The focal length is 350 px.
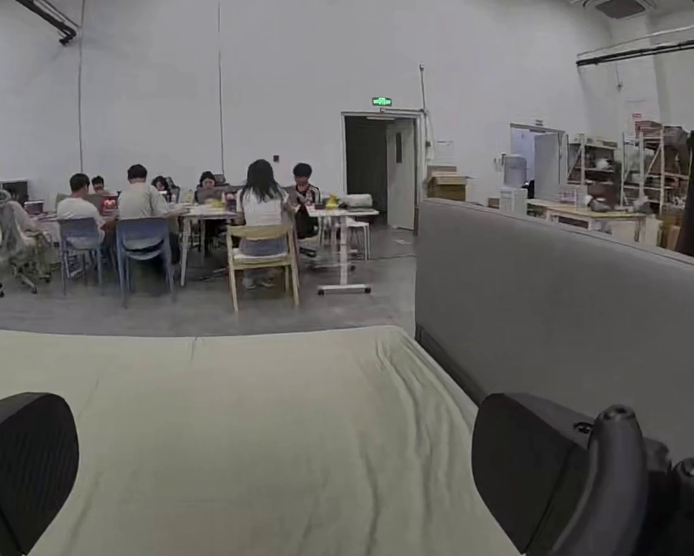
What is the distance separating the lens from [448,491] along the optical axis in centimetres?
65.4

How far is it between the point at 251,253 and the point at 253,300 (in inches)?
19.63

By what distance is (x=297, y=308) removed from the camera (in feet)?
9.772

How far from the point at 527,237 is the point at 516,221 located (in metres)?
0.058

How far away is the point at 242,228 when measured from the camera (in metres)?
2.658

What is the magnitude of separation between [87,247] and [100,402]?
2785 millimetres

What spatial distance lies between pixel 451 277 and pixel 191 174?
536.3cm

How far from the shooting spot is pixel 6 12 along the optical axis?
319.6 cm

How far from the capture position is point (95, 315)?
2501mm

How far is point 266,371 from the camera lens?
3.605ft

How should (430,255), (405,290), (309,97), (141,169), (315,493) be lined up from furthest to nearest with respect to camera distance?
1. (309,97)
2. (405,290)
3. (141,169)
4. (430,255)
5. (315,493)

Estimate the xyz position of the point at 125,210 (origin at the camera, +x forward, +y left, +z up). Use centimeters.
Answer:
(263.5, 192.1, 55.6)

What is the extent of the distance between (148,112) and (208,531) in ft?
20.097

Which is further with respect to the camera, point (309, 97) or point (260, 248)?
point (309, 97)

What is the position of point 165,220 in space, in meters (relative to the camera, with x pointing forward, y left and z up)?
(2.730, 1.541, 0.470)

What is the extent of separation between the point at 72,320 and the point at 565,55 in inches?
415.33

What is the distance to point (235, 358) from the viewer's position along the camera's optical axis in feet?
3.800

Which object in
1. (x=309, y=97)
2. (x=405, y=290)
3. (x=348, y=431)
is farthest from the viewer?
(x=309, y=97)

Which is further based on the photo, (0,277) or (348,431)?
(0,277)

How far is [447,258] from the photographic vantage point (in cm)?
111.0

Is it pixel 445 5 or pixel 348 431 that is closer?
pixel 348 431

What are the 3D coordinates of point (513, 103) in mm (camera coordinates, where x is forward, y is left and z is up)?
(6537, -3716, 3503)

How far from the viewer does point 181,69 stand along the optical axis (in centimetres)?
473.2
